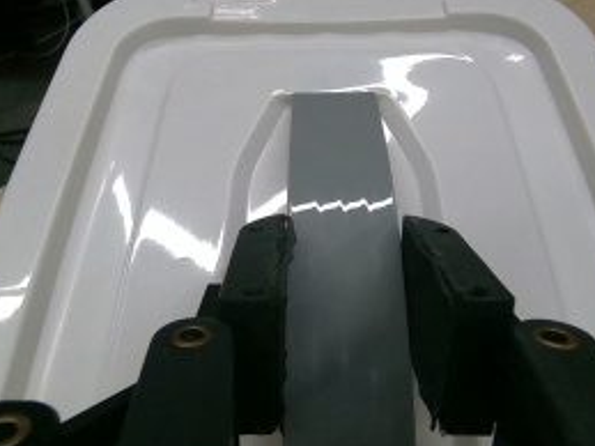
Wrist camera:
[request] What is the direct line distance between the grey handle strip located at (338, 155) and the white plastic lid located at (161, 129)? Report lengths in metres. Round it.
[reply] 0.05 metres
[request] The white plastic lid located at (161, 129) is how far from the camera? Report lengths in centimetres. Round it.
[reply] 13 centimetres
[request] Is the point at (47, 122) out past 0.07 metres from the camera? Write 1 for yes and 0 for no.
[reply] 1
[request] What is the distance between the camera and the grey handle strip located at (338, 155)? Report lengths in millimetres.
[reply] 114 millimetres
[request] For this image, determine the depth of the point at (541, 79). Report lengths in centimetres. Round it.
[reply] 15 centimetres
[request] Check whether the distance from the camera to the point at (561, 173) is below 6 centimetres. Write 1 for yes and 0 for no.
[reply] 0
